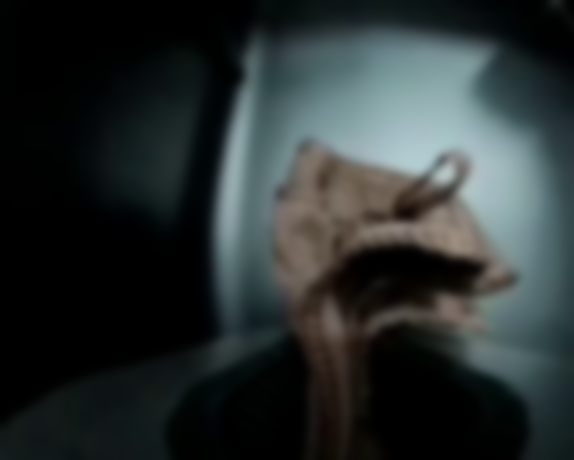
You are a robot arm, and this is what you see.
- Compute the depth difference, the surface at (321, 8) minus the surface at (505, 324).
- About 4.1 centimeters.
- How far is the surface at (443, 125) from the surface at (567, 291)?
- It comes to 12.3 centimeters.
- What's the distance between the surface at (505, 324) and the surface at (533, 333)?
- My estimate is 2.0 centimeters.
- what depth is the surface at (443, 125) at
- Depth: 13.3 centimeters.
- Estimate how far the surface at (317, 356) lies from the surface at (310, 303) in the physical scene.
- The distance is about 1.8 centimeters.
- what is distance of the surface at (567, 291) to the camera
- Somewhere near 10.8 centimeters.
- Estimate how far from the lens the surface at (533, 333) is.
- Somewhere near 11.1 centimeters.
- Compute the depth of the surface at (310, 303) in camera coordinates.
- Its depth is about 9.3 centimeters.
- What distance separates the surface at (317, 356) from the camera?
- It's roughly 9.1 centimeters from the lens.
